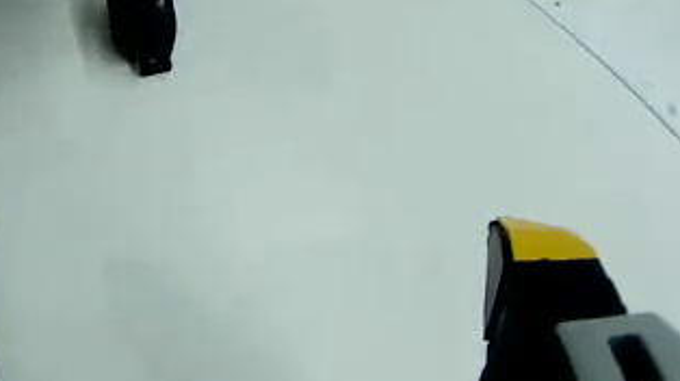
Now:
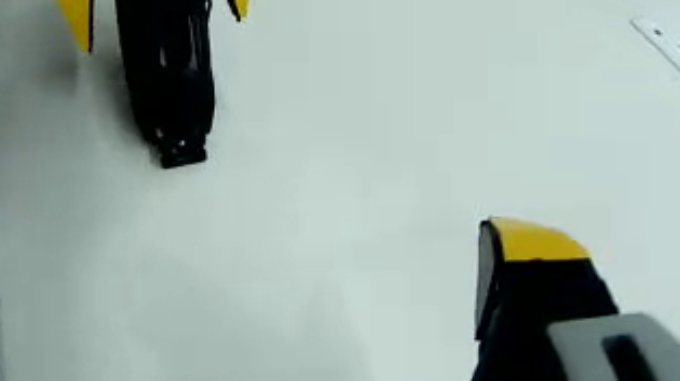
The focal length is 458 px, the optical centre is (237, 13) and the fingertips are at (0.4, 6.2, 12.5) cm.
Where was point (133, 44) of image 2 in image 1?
out of view
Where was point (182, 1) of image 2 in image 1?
out of view
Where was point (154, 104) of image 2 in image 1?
[136, 31]
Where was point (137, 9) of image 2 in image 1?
out of view
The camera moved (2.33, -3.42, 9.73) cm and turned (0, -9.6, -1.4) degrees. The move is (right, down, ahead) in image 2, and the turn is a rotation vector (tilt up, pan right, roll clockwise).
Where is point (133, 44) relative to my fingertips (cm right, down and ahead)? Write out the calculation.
Same point in image 1: out of view, so can't triangulate
Depth by eye ≈ 21.7 cm
Right of the camera ≈ -5.1 cm
Down from the camera ≈ 1.5 cm
From the fingertips = (right, down, depth) - fingertips = (-5.1, 1.5, 21.7) - (0.4, 6.2, 12.5) = (-5.5, -4.7, 9.2) cm
Between the fingers? no
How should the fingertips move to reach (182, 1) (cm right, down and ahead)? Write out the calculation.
Same point in image 1: out of view, so can't triangulate
Depth by eye ≈ 21.5 cm
Right of the camera = (x - centre x) * depth / focal length = (182 - 237) * 21.5 / 458 = -2.6 cm
Down from the camera = (y - centre y) * depth / focal length = (1 - 13) * 21.5 / 458 = -0.6 cm
From the fingertips = (right, down, depth) - fingertips = (-2.6, -0.6, 21.5) - (0.4, 6.2, 12.5) = (-3.0, -6.8, 9.0) cm
Between the fingers? no
